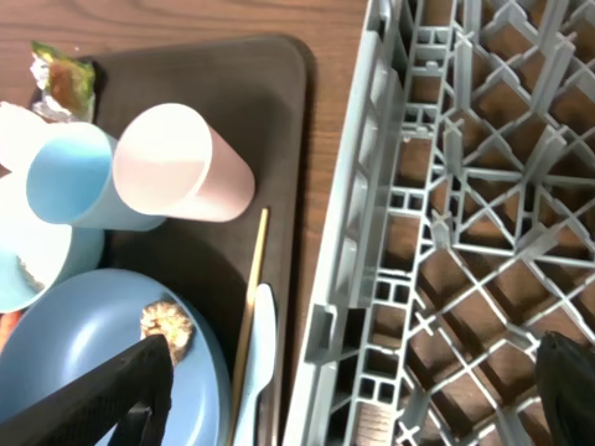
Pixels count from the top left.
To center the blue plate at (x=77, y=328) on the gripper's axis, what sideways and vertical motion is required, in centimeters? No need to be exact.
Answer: left: 24, down: 15
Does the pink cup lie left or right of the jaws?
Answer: left
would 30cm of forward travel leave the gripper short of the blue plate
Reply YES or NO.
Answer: NO
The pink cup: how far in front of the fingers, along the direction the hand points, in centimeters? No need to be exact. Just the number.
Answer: 23
